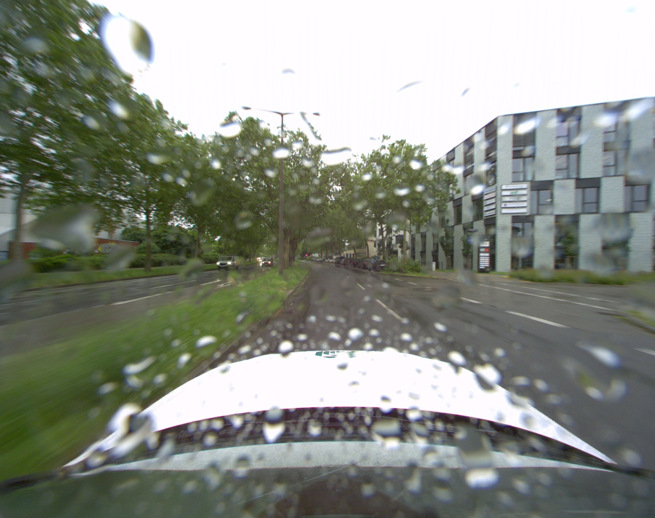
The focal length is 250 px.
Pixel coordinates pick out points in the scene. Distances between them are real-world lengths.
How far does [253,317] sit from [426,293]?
7.90 metres

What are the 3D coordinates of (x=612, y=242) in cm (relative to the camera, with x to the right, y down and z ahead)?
(2636, -141, 2305)

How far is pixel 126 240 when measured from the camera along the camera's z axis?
43314 mm

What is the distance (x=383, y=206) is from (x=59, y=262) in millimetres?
32143

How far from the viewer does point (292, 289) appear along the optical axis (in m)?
11.4

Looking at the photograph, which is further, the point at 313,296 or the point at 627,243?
the point at 627,243

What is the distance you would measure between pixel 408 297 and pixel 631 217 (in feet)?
105

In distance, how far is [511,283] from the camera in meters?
15.1

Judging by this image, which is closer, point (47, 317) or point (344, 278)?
point (47, 317)

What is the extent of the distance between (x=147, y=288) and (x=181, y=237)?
39289 mm

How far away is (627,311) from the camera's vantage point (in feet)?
22.0

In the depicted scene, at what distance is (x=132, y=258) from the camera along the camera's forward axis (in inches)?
1244

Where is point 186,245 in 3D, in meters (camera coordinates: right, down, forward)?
(-27.62, -2.29, 46.38)

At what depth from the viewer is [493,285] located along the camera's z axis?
13826 mm

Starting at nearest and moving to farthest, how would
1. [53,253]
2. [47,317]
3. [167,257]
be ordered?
[47,317] < [53,253] < [167,257]

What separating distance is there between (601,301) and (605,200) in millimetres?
25879

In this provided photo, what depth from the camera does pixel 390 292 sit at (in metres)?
11.1

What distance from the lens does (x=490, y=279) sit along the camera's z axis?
57.4 ft

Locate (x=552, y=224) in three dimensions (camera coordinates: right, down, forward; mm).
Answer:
(23933, -3500, 26644)

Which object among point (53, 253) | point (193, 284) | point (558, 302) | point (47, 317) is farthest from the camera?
point (53, 253)

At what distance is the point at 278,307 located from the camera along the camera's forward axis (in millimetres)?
7366

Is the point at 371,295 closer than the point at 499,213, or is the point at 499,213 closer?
the point at 371,295

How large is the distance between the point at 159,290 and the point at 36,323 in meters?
6.24
